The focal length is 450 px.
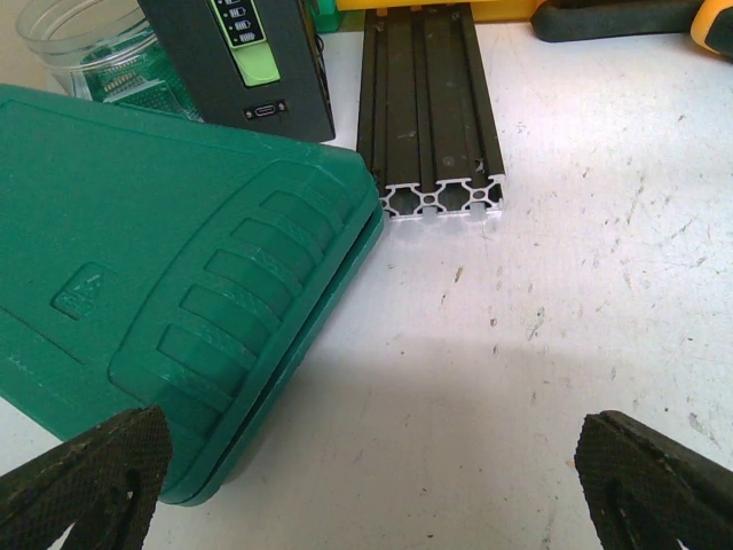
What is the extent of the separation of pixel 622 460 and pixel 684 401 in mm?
74

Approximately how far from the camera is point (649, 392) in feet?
0.448

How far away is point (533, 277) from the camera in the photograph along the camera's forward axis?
166mm

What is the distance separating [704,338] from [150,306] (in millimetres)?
172

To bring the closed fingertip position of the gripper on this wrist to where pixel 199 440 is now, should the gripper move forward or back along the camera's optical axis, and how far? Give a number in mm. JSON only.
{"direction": "forward", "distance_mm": 19}

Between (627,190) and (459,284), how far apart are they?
0.267 ft

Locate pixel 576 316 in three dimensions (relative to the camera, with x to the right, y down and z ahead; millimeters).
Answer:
(70, 13, 155)

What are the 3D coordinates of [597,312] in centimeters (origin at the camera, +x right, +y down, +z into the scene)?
(7.8, 1.1, 15.4)

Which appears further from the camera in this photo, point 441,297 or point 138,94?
point 138,94

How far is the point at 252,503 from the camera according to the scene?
0.452 feet

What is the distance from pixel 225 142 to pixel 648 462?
0.511 feet

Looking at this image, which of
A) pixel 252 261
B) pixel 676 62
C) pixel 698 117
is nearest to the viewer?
pixel 252 261

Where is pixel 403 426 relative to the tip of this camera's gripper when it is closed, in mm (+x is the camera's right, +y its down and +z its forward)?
(9, 13, 48)

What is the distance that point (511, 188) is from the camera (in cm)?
19.2

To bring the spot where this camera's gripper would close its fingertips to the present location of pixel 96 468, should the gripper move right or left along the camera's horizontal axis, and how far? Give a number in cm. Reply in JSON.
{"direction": "left", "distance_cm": 4.6}

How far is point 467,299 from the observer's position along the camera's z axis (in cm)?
16.5

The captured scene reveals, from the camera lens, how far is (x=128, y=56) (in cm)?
22.3

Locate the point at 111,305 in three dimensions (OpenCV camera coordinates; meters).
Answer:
(-0.077, 0.007, 0.130)

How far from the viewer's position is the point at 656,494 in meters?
0.070

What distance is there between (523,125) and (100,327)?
194 mm

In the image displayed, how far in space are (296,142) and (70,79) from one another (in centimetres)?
16.2

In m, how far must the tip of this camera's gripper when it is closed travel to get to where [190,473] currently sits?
0.054

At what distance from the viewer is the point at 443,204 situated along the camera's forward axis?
0.184 m

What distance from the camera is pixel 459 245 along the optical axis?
0.179 meters

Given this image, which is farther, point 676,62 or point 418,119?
point 676,62

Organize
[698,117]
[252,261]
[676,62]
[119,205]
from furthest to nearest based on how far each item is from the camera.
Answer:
[676,62] > [698,117] > [119,205] > [252,261]

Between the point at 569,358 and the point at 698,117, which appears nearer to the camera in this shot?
the point at 569,358
